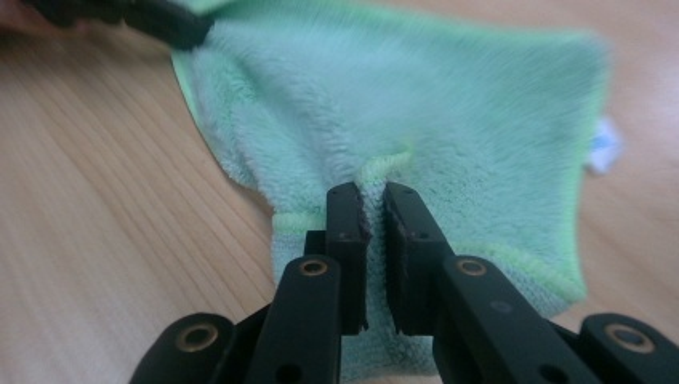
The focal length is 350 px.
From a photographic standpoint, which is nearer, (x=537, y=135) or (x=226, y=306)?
(x=226, y=306)

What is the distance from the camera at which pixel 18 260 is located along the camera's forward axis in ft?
0.53

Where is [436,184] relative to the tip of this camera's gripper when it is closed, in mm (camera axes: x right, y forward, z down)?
(35, 45, -10)

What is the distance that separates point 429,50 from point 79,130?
0.666 ft

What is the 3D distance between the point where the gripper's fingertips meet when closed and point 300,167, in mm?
61

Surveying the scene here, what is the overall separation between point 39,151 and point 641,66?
336 millimetres

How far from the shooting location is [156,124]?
0.629 ft

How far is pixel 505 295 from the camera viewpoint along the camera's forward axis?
63mm

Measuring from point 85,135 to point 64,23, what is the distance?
0.188 feet

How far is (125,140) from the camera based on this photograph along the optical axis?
0.19 m

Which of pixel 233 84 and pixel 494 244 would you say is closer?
pixel 494 244

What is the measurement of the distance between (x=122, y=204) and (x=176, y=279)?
5.1 centimetres

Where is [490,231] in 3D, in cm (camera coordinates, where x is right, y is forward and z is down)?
(6.3, 14.5, 1.7)

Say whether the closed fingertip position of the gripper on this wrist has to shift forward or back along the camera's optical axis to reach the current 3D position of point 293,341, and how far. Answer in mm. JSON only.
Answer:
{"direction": "back", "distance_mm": 59}

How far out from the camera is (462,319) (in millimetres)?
62

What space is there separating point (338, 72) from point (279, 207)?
0.289ft

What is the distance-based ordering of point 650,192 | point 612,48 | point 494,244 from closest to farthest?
point 494,244 < point 650,192 < point 612,48

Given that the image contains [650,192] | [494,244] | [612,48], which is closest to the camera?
[494,244]

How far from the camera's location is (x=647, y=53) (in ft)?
0.65

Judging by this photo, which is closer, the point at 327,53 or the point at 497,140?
the point at 497,140

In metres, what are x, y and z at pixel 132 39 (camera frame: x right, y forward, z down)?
(-0.133, 0.223, -0.098)

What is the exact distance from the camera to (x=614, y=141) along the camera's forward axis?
0.569ft

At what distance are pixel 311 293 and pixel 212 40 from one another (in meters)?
0.18

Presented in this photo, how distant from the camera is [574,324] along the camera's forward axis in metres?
0.12

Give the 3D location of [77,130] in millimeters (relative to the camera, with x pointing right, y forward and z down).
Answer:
(-146, 193, -34)

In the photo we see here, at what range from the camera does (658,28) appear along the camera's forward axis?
0.20m

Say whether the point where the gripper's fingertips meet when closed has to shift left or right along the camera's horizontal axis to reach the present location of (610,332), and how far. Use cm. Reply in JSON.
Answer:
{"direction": "right", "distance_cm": 3.6}
